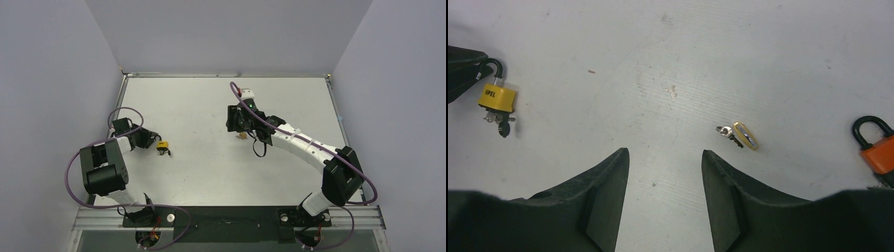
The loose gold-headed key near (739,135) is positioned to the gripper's right.
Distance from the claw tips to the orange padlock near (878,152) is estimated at 0.233 m.
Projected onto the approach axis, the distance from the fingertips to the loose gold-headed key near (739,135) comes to 0.089 m.
